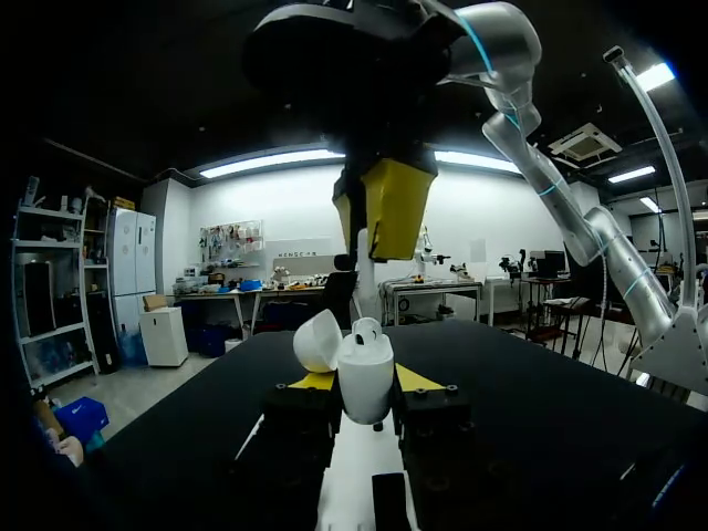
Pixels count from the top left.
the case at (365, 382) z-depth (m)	0.083
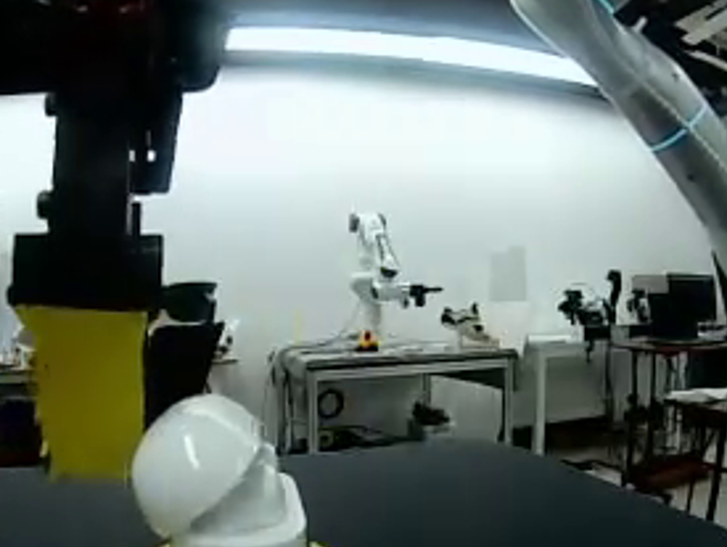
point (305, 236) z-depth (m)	3.180
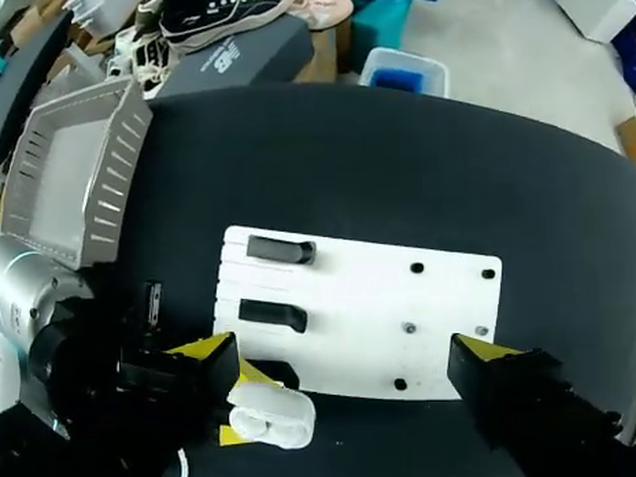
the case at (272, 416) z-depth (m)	0.134
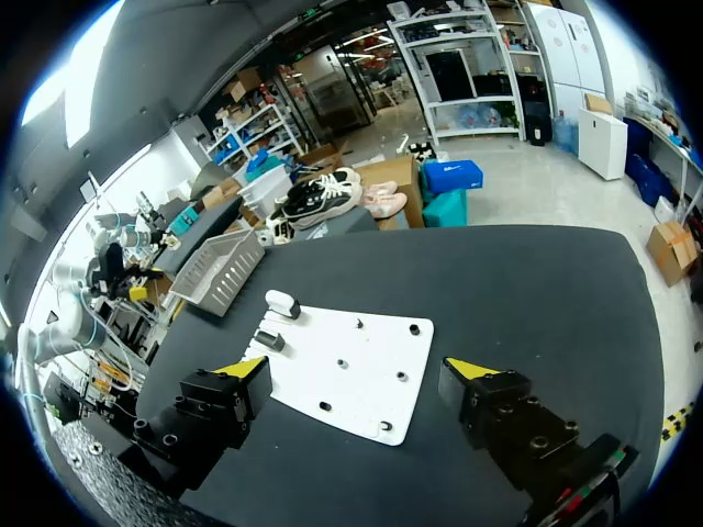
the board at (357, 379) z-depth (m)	0.263
